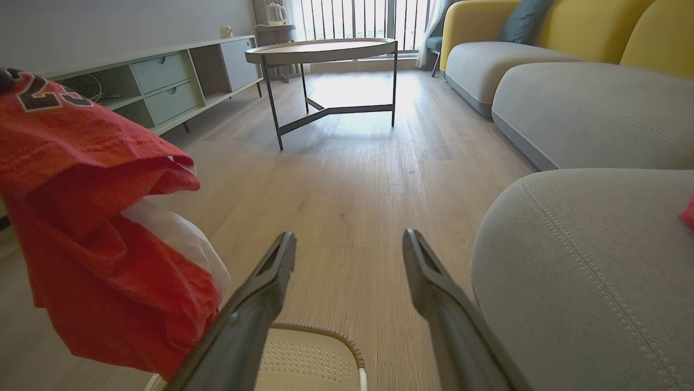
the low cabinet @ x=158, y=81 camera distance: 134 cm
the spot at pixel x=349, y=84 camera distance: 261 cm
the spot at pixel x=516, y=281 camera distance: 37 cm
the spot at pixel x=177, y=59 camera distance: 146 cm
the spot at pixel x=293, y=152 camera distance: 140 cm
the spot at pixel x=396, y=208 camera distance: 95 cm
